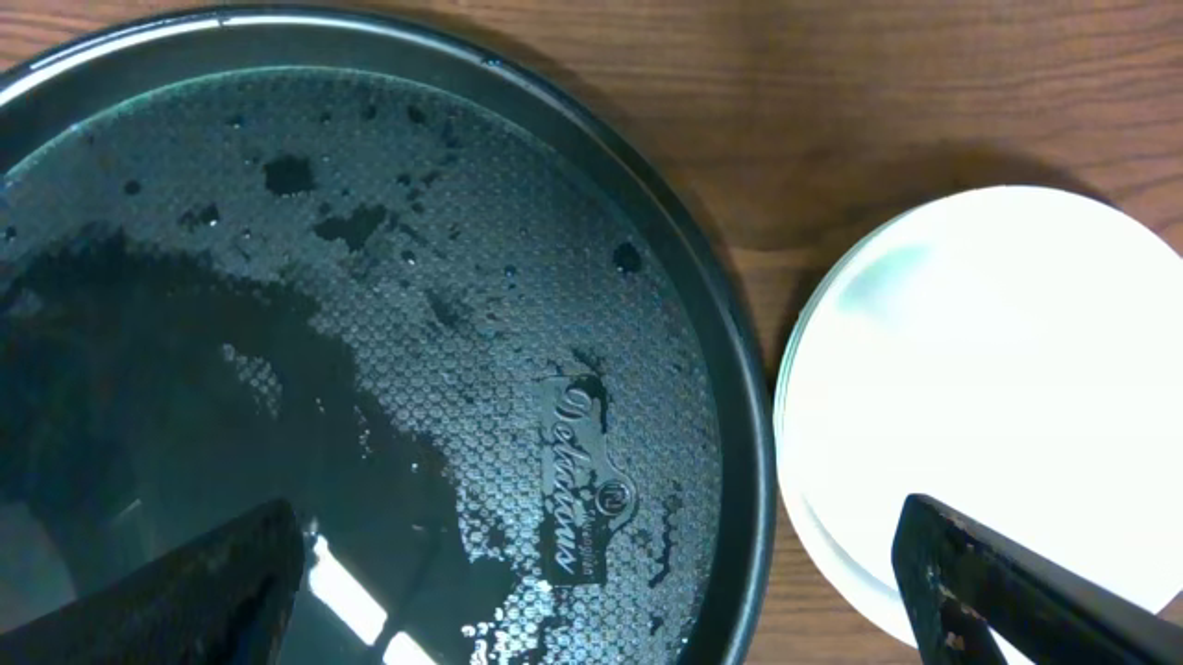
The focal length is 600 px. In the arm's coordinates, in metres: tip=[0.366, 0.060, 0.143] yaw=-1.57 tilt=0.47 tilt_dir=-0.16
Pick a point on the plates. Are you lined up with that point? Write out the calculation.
Plates: pixel (601, 555)
Spot straight below the gripper: (556, 428)
Gap right in the image ≈ 0.020 m
Gap up in the image ≈ -0.053 m
Image right, in the arm's axes = (cos(yaw), sin(yaw)) = (cos(-1.57), sin(-1.57)) = (0.001, -1.000)
Image up, in the arm's axes = (-sin(yaw), cos(yaw)) = (1.000, 0.001)
Move = gap right × image right + gap up × image up = 0.020 × (0.001, -1.000) + (-0.053) × (1.000, 0.001) = (-0.053, -0.020) m
New position = tip + move = (0.366, 0.060) + (-0.053, -0.020) = (0.313, 0.040) m
Length of the move = √((-0.053)² + (-0.020)²) = 0.057 m
Lined up (within 0.02 m)? 0.057 ≥ 0.02, so no
